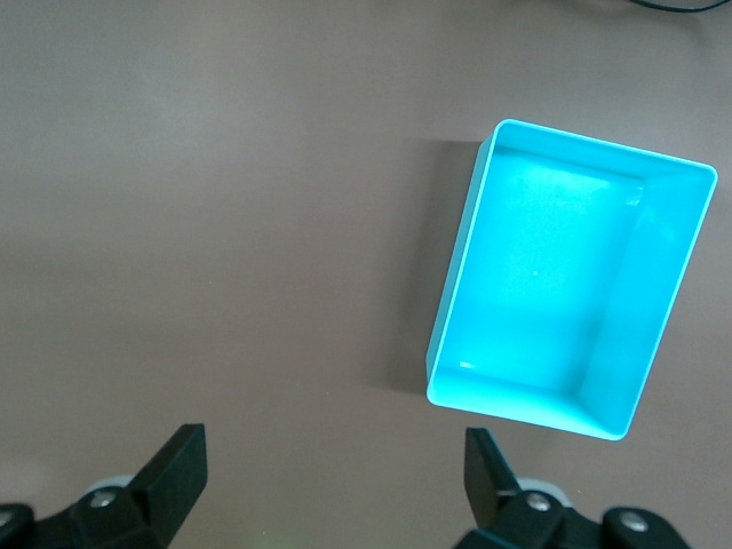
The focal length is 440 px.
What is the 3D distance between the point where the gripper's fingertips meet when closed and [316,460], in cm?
51.1

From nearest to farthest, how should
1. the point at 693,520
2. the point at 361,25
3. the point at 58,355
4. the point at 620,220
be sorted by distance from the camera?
the point at 361,25, the point at 620,220, the point at 58,355, the point at 693,520

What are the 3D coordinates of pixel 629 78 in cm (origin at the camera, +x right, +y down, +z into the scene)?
(31.9, -24.2, 53.6)

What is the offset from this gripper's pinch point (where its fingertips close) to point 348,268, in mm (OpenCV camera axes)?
(-16, -70, 416)

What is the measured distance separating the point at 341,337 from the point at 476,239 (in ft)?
0.72

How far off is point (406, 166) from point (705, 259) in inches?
16.12

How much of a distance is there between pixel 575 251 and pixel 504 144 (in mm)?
167

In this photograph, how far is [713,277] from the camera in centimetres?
57.7

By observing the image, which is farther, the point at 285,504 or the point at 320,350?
the point at 285,504

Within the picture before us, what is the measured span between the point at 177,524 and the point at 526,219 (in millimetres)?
529

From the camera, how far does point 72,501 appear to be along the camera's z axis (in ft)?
2.11

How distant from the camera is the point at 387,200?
564 millimetres

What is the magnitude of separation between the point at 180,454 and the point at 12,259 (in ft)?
2.03

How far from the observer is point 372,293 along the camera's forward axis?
1.920 feet

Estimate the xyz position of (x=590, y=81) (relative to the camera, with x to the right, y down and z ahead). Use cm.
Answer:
(27.2, -23.8, 53.7)

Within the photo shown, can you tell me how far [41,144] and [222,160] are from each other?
230 millimetres

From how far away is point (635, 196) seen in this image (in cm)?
55.9

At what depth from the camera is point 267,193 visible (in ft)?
1.85

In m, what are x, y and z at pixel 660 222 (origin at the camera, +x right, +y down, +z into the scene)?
(0.344, -0.064, 0.518)

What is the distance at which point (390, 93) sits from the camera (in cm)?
54.1

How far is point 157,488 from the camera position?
0.378ft

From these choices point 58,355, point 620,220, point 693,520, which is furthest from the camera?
point 693,520

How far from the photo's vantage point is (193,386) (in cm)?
60.9

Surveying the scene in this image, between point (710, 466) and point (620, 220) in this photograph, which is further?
point (710, 466)

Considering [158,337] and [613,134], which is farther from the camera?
[158,337]

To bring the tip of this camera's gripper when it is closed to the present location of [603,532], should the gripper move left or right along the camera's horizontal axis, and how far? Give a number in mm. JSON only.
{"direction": "right", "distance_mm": 63}

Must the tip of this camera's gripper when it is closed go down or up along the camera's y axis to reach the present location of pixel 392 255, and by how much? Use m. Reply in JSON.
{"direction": "up", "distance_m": 0.087}
